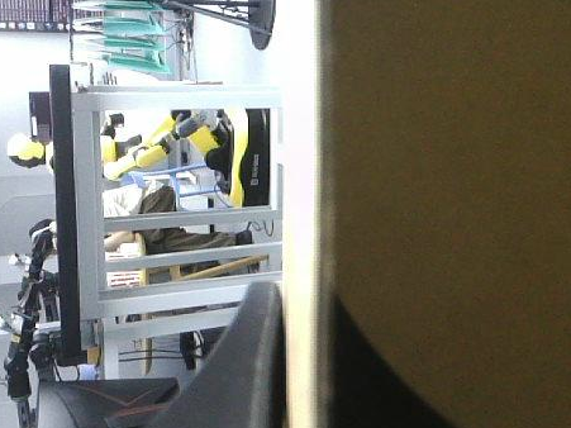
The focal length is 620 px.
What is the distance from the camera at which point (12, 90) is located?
14.167 feet

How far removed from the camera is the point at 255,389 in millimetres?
81

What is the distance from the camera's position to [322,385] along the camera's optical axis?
0.270 feet

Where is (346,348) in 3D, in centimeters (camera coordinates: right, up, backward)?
(0.9, -1.9, -9.1)

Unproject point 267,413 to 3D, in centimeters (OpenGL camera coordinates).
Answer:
(-0.2, -2.4, -8.0)

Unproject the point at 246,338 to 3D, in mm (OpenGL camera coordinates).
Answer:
(-6, -18, -94)

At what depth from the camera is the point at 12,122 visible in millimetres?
4376

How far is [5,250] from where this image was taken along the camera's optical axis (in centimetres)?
462.0

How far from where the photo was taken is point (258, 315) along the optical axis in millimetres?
101

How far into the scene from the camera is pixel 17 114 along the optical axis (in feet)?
14.346

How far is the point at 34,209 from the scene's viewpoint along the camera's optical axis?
459.1cm

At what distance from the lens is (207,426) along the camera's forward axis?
0.240ft
